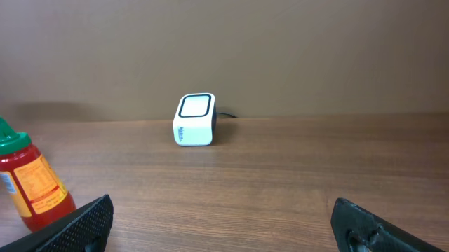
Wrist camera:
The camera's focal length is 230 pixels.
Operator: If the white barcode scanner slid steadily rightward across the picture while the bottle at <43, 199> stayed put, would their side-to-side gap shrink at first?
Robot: no
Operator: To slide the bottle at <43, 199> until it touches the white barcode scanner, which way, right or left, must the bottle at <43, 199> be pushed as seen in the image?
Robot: right
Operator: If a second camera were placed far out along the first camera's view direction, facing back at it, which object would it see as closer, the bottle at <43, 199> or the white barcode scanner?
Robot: the white barcode scanner
